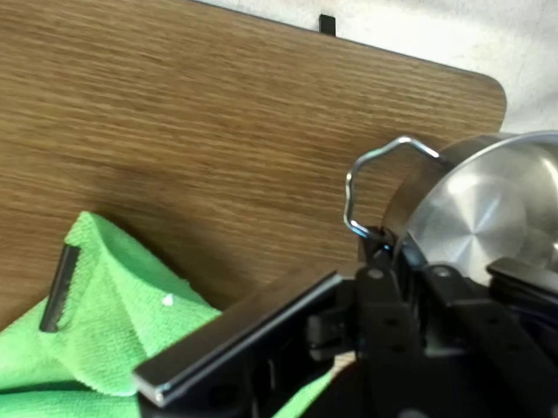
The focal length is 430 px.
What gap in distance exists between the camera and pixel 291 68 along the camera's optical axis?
0.648 feet

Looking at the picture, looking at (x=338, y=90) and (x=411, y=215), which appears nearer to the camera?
(x=411, y=215)

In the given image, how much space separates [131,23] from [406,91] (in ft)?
0.41

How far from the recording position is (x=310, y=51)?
19.5 centimetres

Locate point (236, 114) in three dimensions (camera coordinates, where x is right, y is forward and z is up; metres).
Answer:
(-0.020, 0.205, 0.044)

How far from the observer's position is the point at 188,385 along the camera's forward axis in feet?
0.28

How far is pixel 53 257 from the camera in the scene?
22.7 centimetres

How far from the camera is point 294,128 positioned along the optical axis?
0.21 m

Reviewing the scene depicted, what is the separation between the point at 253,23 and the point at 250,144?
5.4 cm

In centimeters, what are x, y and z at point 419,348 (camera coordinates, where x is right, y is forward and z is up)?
(3.0, 9.0, -3.0)

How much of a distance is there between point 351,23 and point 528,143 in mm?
734

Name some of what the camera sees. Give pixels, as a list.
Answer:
- wire handle (348, 185)

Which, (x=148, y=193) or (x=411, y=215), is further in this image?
(x=148, y=193)

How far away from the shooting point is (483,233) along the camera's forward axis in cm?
17.5

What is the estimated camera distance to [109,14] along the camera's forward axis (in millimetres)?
188

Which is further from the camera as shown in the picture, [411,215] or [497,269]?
[411,215]

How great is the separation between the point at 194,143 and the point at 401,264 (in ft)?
0.39

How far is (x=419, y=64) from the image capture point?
19.8cm
